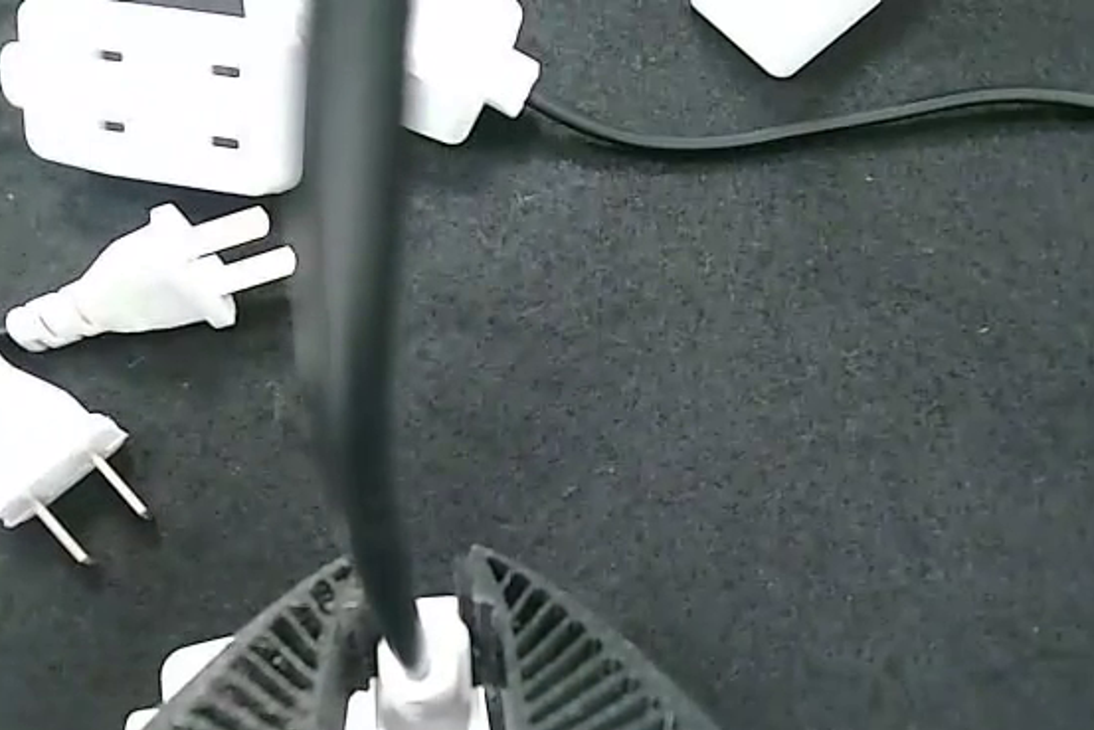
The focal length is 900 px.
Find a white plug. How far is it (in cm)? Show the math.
Location: (159, 277)
Edges: (143, 228), (156, 330)
Apparent size = √((156 - 143)² + (330 - 228)²) = 103 px
Real size ≈ 1.9 cm
Depth = focal length · real size / apparent size = 900 · 1.9 / 103 = 16.6 cm
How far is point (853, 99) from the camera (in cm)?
19.1
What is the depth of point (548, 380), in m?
0.172
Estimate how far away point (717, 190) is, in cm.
18.4
